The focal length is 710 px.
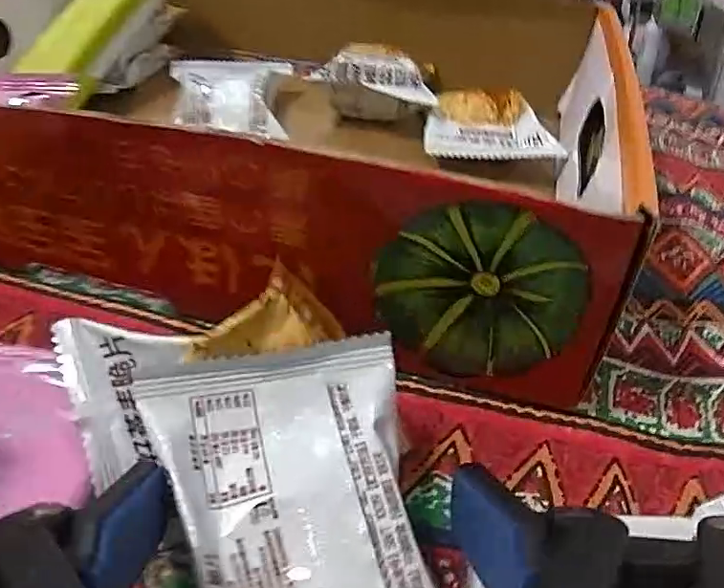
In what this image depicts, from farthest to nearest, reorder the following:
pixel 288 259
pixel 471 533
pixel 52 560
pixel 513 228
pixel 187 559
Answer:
1. pixel 288 259
2. pixel 513 228
3. pixel 187 559
4. pixel 471 533
5. pixel 52 560

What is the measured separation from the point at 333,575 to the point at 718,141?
36.1 centimetres

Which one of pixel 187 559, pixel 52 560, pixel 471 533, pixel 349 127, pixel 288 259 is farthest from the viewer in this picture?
pixel 349 127

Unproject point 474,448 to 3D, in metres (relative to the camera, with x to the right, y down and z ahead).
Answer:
(0.031, 0.042, 0.192)

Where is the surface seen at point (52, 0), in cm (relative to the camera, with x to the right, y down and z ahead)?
(-18.1, -17.6, 36.9)

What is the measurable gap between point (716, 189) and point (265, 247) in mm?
252

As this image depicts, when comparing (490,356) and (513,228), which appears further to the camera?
(490,356)

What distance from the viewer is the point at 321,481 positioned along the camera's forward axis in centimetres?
15.0

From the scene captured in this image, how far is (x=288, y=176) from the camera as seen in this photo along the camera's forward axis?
18.0 cm

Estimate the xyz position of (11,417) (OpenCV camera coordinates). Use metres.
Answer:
(-0.086, 0.030, 0.159)

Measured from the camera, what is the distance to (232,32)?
388 mm

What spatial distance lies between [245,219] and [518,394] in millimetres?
94

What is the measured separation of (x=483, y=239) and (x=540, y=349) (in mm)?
38

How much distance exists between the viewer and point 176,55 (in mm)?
390

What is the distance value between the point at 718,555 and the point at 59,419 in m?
0.145

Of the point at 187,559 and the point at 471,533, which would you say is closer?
the point at 471,533

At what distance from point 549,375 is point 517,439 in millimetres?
20

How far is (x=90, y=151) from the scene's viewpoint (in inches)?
7.49

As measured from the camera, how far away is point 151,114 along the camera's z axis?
1.109ft

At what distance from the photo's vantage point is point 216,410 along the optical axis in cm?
15.5

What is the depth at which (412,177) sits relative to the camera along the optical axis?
0.562 feet

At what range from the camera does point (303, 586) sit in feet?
0.449

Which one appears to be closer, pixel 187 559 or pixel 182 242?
pixel 187 559
